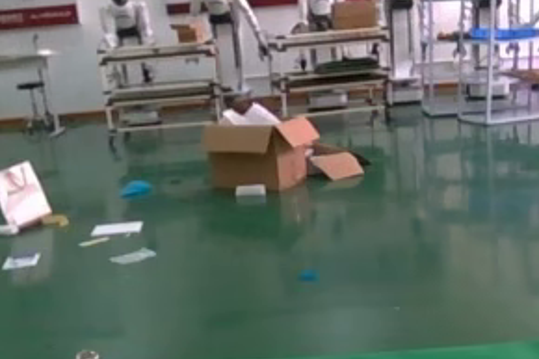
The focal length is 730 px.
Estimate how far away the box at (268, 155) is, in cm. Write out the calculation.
Physical span ≈ 60.0 cm
Endpoints: (208, 161), (305, 152)
Span in pixels = sqrt((305 - 208)^2 + (161 - 152)^2) = 97 px
Distance from the camera = focal length * physical span / span in pixels = 730 * 60.0 / 97 = 451.5 cm
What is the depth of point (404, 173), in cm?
501.9
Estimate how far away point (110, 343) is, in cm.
282.8
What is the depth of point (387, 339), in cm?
271.6
